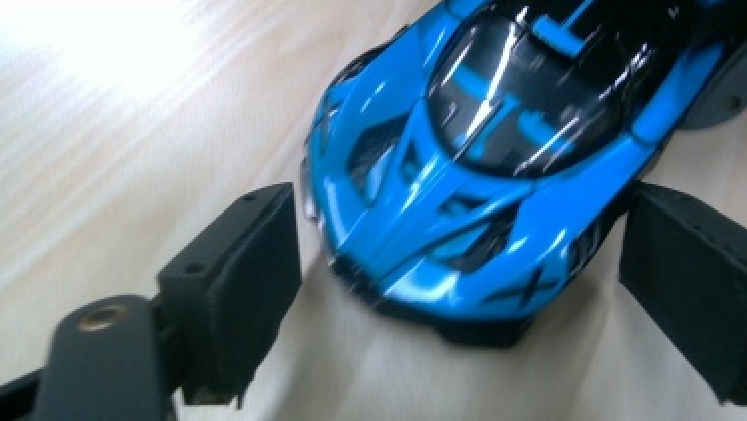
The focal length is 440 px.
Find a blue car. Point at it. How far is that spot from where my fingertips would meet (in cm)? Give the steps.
Where the fingertips would meet: at (453, 209), depth ≈ 11.4 cm
Blue car: at (495, 125), depth ≈ 8.4 cm
Forward = object depth - fingertip depth = 8.4 - 11.4 = -3.0 cm
Right of the fingertips ≈ 0.6 cm
Down from the fingertips ≈ -1.8 cm
Straight-line distance = sqrt(forward^2 + right^2 + down^2) = sqrt((-3.0)^2 + 0.6^2 + (-1.8)^2) = 3.5 cm
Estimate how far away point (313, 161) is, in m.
0.09
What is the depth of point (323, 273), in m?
0.11
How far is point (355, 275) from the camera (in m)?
0.08
